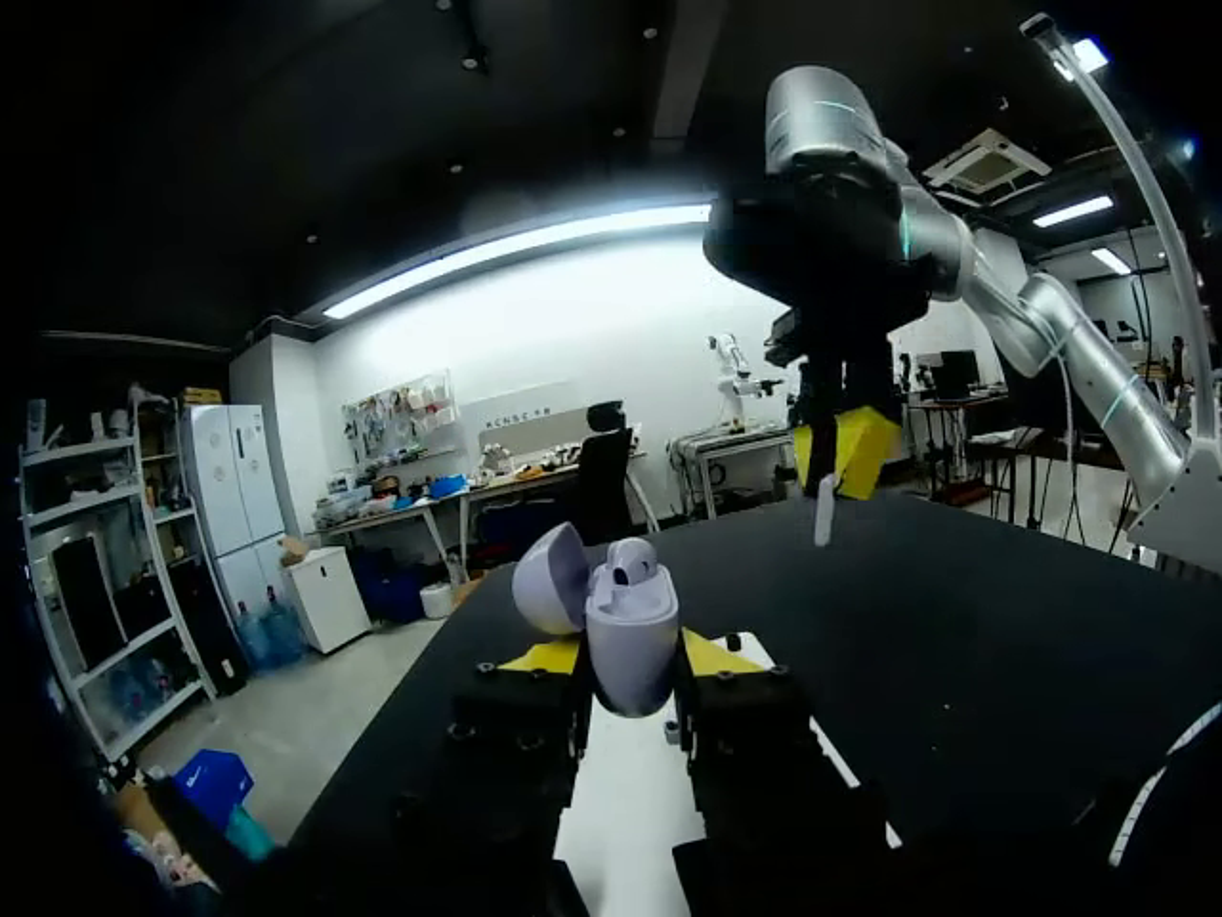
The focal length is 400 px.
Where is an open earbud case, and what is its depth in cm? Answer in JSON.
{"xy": [631, 627], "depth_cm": 9.2}
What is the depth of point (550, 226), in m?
2.348
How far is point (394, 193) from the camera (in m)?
2.006
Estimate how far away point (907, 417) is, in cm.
315.8
